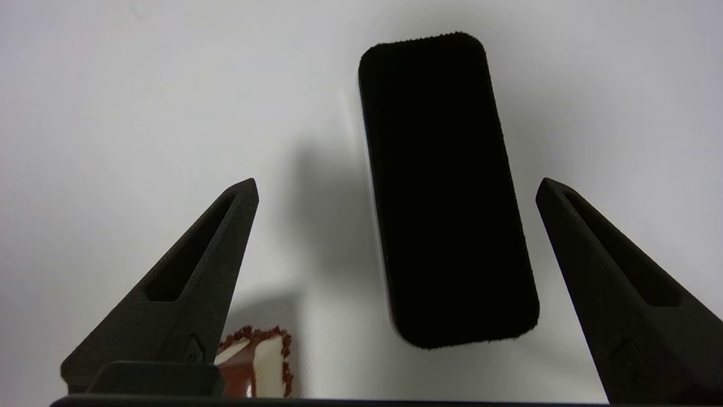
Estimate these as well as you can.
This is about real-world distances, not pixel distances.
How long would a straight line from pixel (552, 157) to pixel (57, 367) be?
257 mm.
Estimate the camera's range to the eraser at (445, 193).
151 mm.
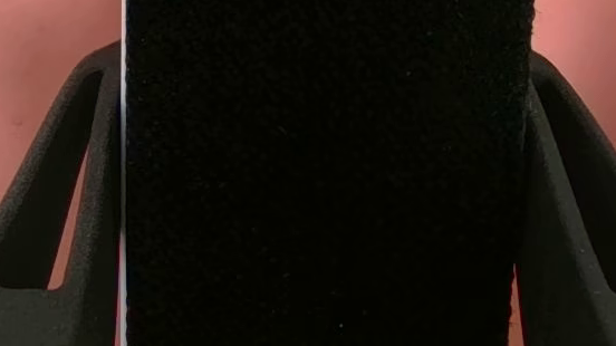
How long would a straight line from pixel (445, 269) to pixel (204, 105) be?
40 mm.
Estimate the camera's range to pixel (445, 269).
103 mm.
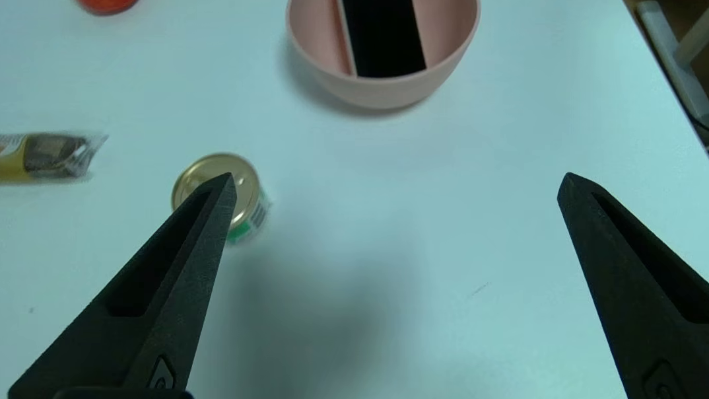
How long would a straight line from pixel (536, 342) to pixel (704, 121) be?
1313 mm.
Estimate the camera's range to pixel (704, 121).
1210 mm.
